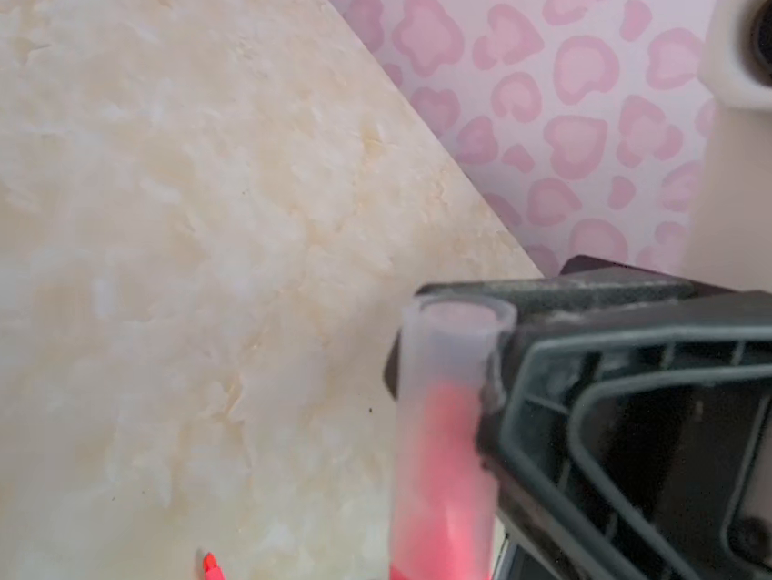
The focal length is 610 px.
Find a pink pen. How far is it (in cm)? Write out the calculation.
Pixel: (444, 488)
Opposite edges: (391, 553), (491, 561)
Size in the image = sqrt((491 - 391)^2 + (561 - 553)^2) = 100 px
True size ≈ 1.3 cm
Depth = focal length * true size / size in the image = 610 * 1.3 / 100 = 7.9 cm
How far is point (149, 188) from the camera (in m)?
0.380
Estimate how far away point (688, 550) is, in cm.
11.3
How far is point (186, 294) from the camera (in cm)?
35.9
